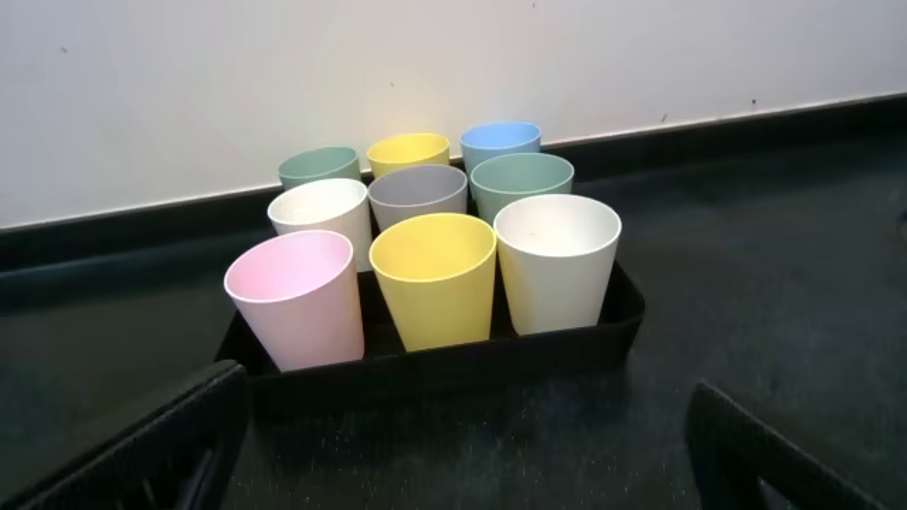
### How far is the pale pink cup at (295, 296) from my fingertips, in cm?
16.2 centimeters

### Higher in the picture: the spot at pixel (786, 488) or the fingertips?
the fingertips

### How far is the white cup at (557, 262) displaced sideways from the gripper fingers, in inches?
right by 2.0 inches

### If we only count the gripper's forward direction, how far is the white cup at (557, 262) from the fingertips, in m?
0.147 meters

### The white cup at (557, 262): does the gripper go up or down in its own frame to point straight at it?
down

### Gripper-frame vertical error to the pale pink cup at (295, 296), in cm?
down by 5.1 centimeters

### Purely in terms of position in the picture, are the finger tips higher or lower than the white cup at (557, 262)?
lower

